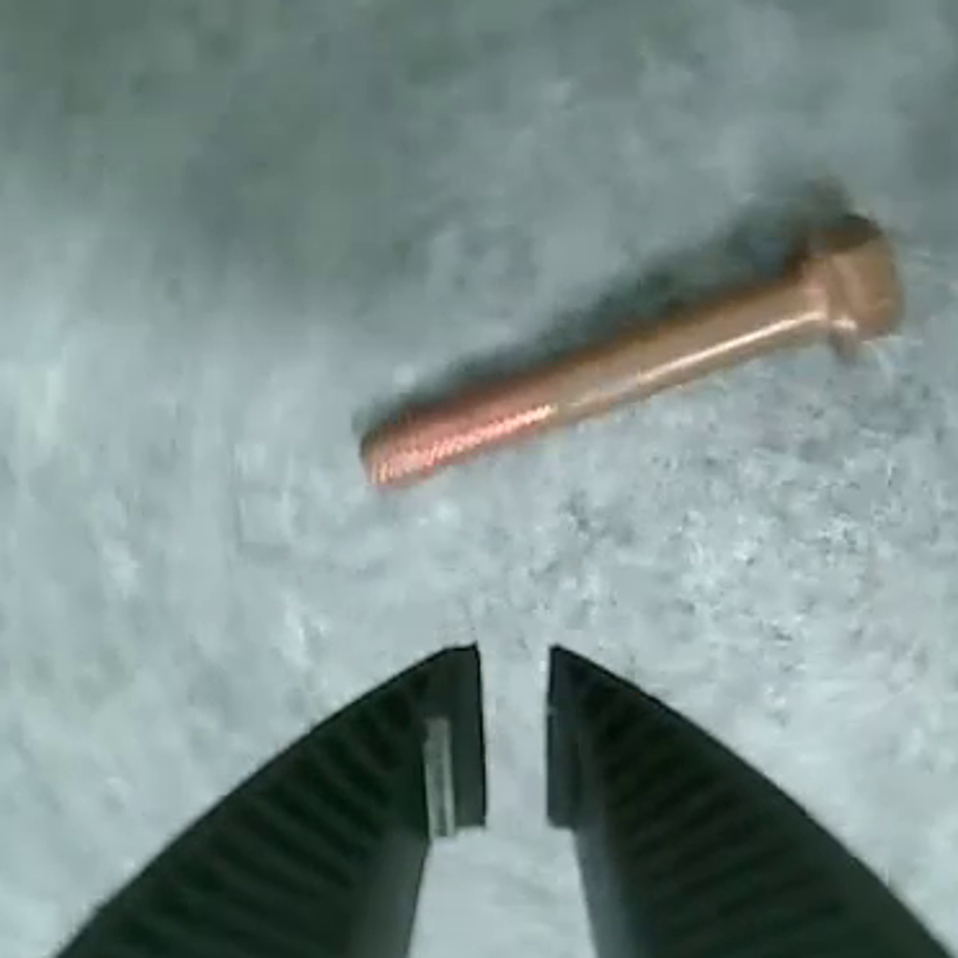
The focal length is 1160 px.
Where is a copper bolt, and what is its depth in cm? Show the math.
Location: (835, 293)
Opposite edges: (388, 487), (891, 265)
Size in the image = sqrt((891 - 388)**2 + (487 - 265)**2) = 550 px
True size ~ 7.8 cm
Distance from the camera = focal length * true size / size in the image = 1160 * 7.8 / 550 = 16.5 cm
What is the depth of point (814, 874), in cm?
9.3
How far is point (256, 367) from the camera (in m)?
0.163
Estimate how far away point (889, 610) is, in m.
0.185
